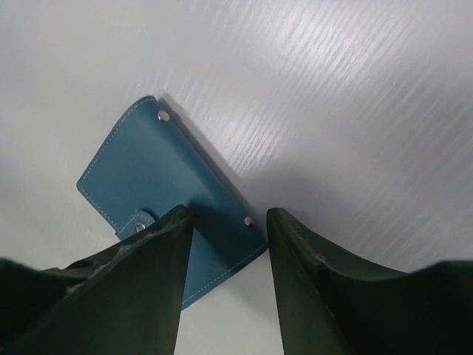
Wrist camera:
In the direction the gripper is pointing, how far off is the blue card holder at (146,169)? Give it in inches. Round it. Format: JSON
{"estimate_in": 1}
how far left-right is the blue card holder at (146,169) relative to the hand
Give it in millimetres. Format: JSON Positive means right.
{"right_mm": -46}
